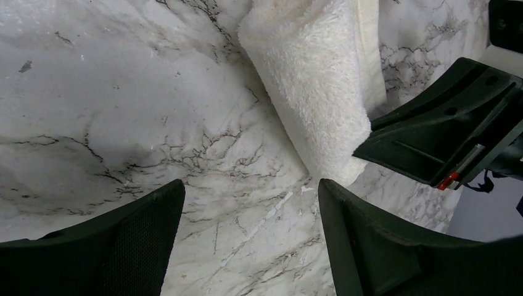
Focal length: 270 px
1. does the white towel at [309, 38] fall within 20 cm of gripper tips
yes
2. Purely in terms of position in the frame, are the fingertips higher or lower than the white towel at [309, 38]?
lower
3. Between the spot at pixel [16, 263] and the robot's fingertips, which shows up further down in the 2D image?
the spot at pixel [16, 263]
